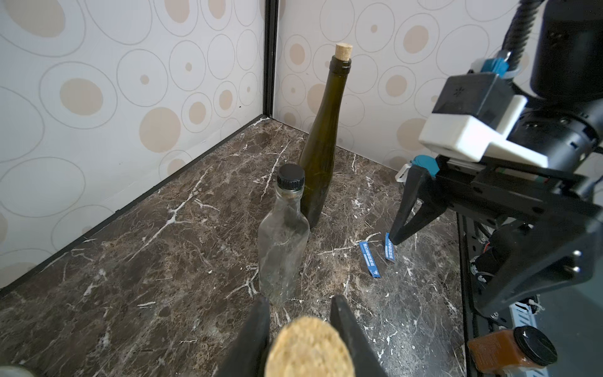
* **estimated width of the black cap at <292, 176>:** 2.7 cm.
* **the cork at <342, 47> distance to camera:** 27.3 cm.
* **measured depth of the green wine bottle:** 36.8 cm.
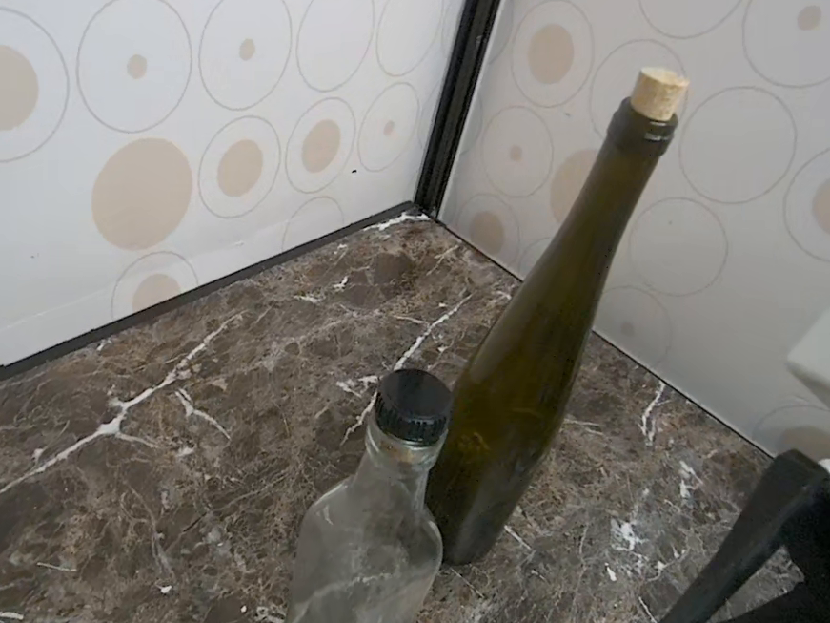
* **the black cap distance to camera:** 23.1 cm.
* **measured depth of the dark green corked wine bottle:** 38.8 cm.
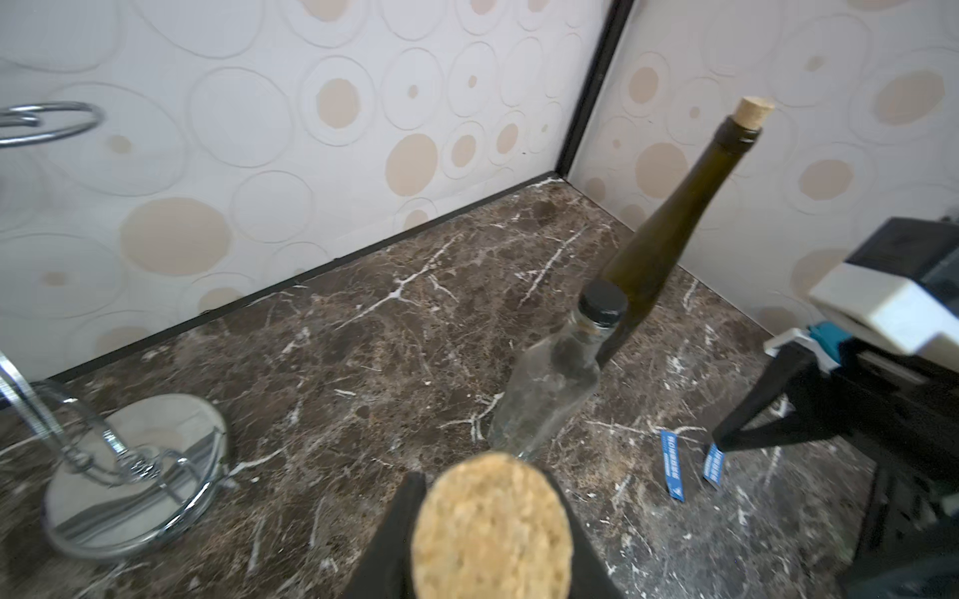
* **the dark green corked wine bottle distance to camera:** 34.0 cm.
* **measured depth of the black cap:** 20.4 cm.
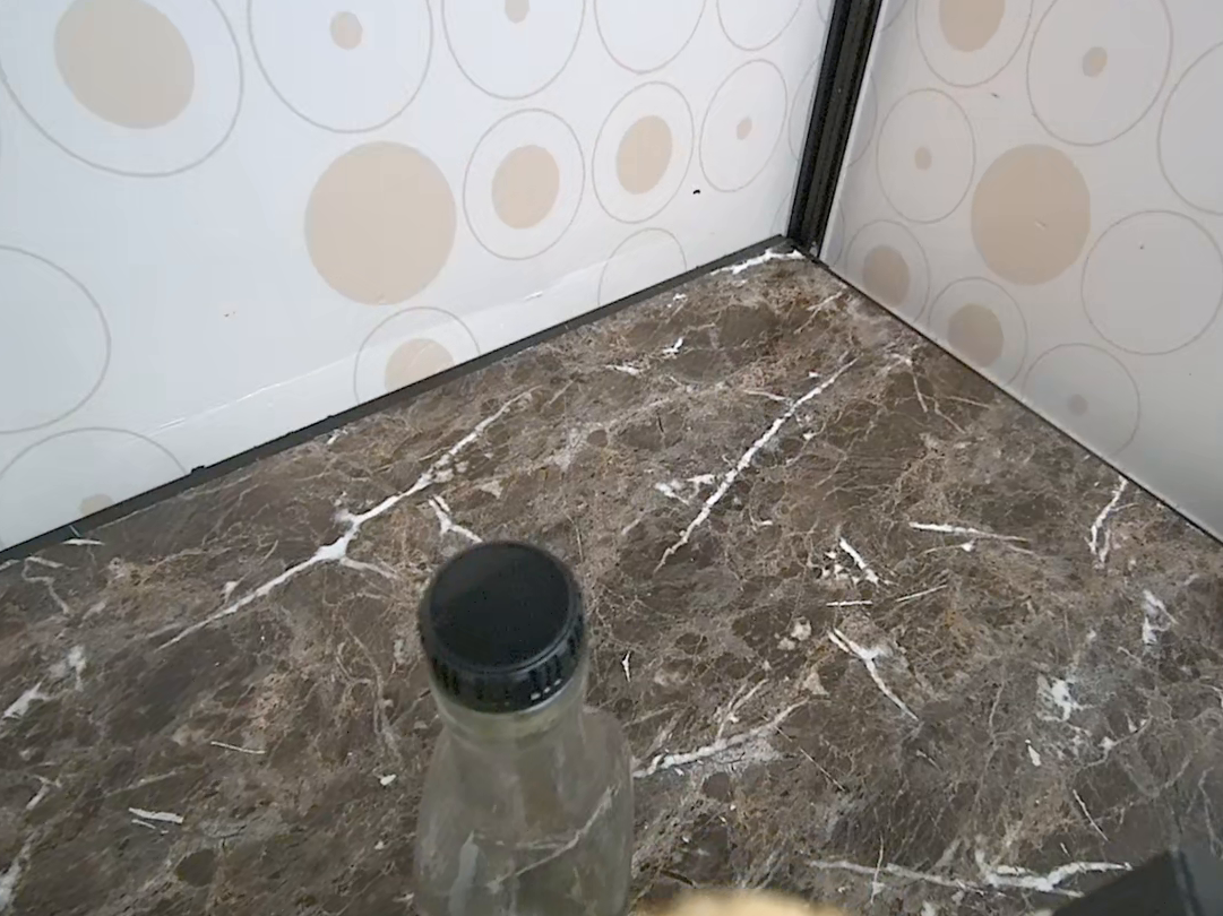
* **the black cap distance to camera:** 13.2 cm.
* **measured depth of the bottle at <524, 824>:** 16.7 cm.
